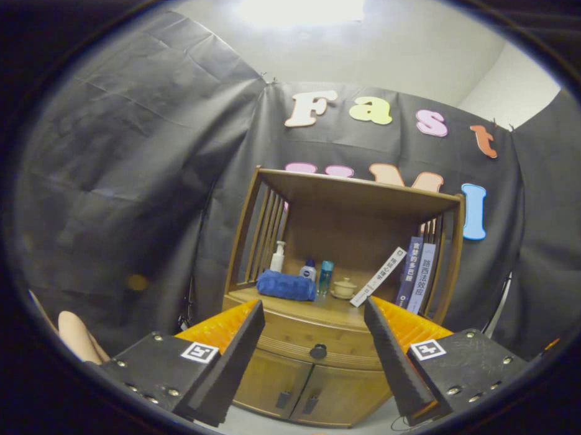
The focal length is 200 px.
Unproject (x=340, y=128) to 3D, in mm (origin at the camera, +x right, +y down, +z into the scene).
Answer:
(240, -524, 917)

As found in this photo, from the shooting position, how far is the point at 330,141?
90.2 cm

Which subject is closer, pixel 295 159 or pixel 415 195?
pixel 415 195

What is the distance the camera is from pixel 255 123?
1022 mm

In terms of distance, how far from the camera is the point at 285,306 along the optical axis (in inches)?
18.40

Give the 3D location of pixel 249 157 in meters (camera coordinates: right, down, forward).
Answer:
(-0.209, -0.337, 0.957)

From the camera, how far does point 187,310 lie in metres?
0.818

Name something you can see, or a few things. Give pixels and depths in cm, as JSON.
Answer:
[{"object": "white pump bottle", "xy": [278, 256], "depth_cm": 71.6}, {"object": "wooden shelf roof", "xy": [349, 193], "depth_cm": 55.1}, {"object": "countertop", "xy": [312, 311], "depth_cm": 46.1}, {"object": "small lidded pot", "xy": [343, 288], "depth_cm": 61.5}, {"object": "dark round knob", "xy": [317, 351], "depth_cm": 33.7}, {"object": "small dark bottle", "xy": [307, 270], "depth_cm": 70.3}]

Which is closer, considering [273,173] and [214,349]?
[214,349]

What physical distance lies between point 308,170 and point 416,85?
1263mm

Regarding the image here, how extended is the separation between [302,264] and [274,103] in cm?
107.9

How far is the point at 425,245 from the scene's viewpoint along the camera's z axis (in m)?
0.438

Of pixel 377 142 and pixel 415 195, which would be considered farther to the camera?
pixel 377 142

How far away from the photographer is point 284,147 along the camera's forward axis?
3.143 ft

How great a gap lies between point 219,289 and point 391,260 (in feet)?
2.334

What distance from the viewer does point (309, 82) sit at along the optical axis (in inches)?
44.27

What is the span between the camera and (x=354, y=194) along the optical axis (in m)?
0.547

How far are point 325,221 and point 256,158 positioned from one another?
0.497m
